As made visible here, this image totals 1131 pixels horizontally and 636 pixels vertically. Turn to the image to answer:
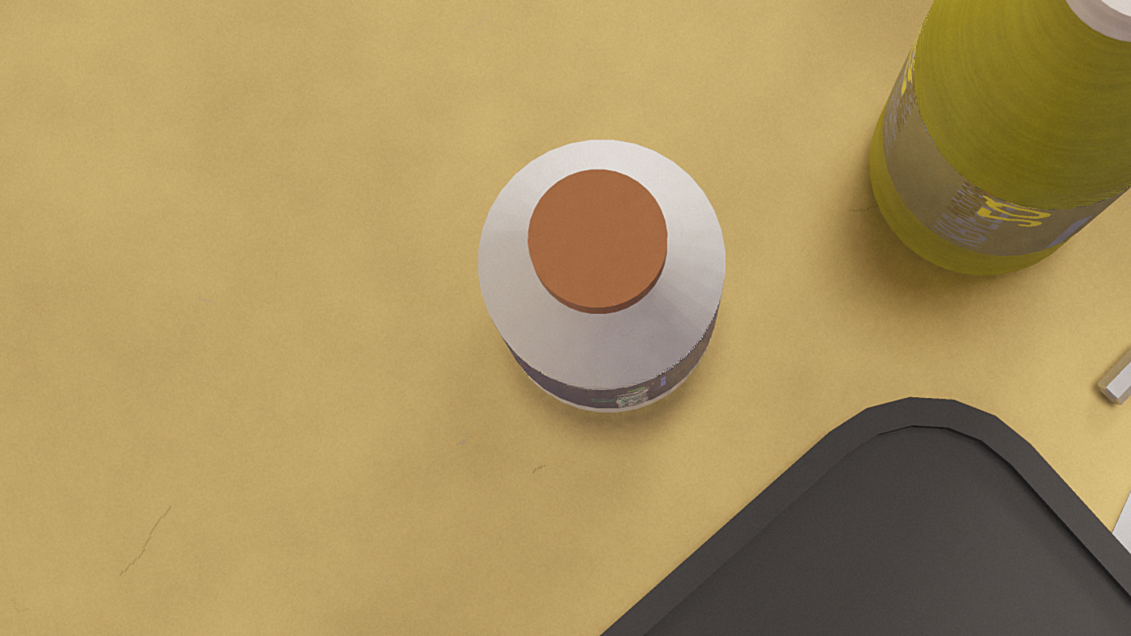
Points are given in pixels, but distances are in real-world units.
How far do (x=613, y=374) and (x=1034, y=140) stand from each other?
11.5 cm

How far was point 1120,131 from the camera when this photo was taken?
0.50 meters

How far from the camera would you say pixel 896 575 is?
644 millimetres

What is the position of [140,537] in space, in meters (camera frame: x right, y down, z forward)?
(-0.112, 0.058, 0.657)

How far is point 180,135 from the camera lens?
66.9 cm

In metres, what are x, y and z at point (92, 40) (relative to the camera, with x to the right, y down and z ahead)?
(-0.127, -0.075, 0.672)

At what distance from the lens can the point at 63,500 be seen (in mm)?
659

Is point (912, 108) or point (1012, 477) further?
point (1012, 477)

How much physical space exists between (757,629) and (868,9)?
16.7 centimetres

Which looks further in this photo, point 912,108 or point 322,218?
point 322,218

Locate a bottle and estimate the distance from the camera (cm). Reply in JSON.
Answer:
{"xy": [603, 274], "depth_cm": 53.3}

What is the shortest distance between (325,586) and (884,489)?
148 mm

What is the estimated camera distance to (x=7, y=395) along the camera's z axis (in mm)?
663

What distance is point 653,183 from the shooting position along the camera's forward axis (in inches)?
22.02

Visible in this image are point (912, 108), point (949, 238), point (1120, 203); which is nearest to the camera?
point (912, 108)

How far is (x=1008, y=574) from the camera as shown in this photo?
643 millimetres

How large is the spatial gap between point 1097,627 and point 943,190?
14.0 cm

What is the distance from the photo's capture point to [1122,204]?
65.7 cm
